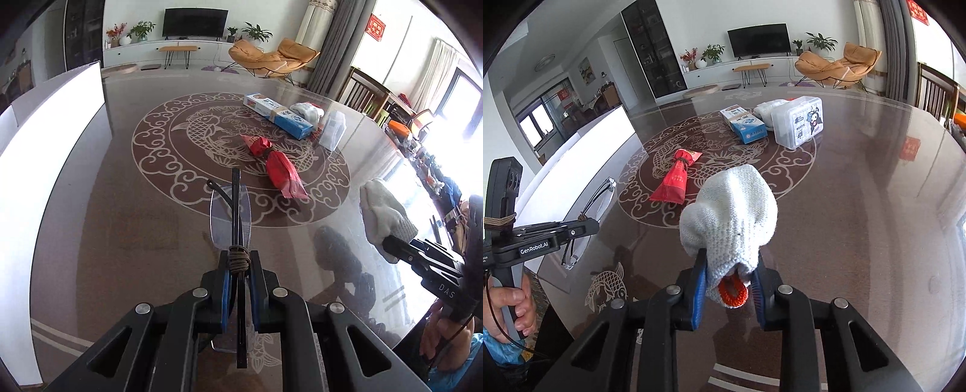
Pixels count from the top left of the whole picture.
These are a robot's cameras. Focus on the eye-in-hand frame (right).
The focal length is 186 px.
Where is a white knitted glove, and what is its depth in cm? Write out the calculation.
Position in the image: (729, 211)
Edge pixels: (681, 212), (761, 246)
Size in pixels = √((761 − 681)² + (246 − 212)²) = 87 px
Physical size ≈ 5.4 cm
Depth = focal length × physical size ÷ size in pixels = 186 × 5.4 ÷ 87 = 11.5 cm
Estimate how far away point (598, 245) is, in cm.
21.9
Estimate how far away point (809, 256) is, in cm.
14.8
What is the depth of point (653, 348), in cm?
4.3
